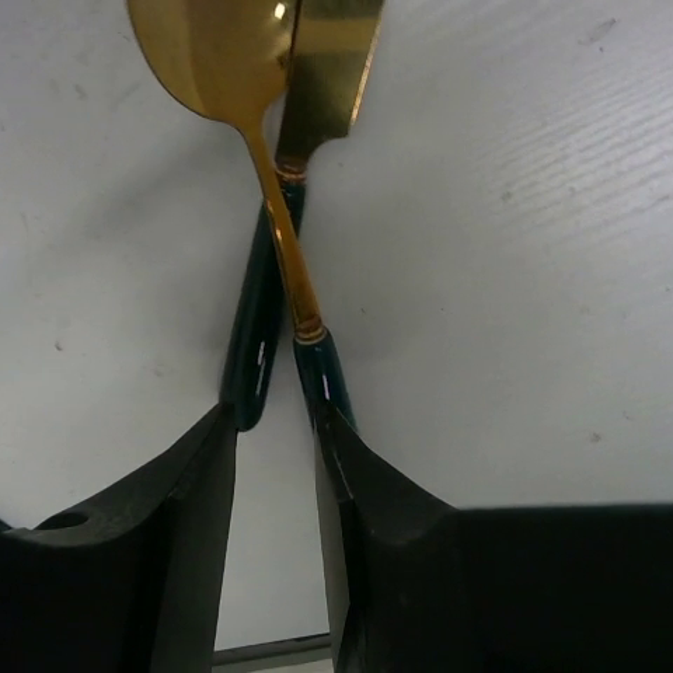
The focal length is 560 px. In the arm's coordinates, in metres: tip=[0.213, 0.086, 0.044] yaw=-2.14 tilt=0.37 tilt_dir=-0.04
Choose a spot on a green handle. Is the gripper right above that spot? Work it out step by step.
Green handle: pixel (321, 375)
Spot straight below the gripper: (290, 368)
Gap right in the image ≈ 0.010 m
Gap up in the image ≈ 0.004 m
Image right, in the arm's axes = (cos(yaw), sin(yaw)) = (cos(-2.14), sin(-2.14)) = (-0.539, -0.842)
Image up, in the arm's axes = (-sin(yaw), cos(yaw)) = (0.842, -0.539)
Move = gap right × image right + gap up × image up = 0.010 × (-0.539, -0.842) + 0.004 × (0.842, -0.539) = (-0.002, -0.011) m
Target = tip + move = (0.213, 0.086) + (-0.002, -0.011) = (0.211, 0.075) m
Length of the move = √((-0.002)² + (-0.011)²) = 0.011 m
Lined up (within 0.02 m)? 0.011 < 0.02, so yes
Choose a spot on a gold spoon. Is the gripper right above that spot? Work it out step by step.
Gold spoon: pixel (218, 52)
Spot straight below the gripper: (290, 368)
Gap right in the image ≈ -0.012 m
Gap up in the image ≈ 0.085 m
Image right, in the arm's axes = (cos(yaw), sin(yaw)) = (cos(-2.14), sin(-2.14)) = (-0.539, -0.842)
Image up, in the arm's axes = (-sin(yaw), cos(yaw)) = (0.842, -0.539)
Move = gap right × image right + gap up × image up = -0.012 × (-0.539, -0.842) + 0.085 × (0.842, -0.539) = (0.078, -0.036) m
Target = tip + move = (0.213, 0.086) + (0.078, -0.036) = (0.291, 0.050) m
Length of the move = √(0.078² + (-0.036)²) = 0.086 m
Lined up (within 0.02 m)? 0.086 ≥ 0.02, so no
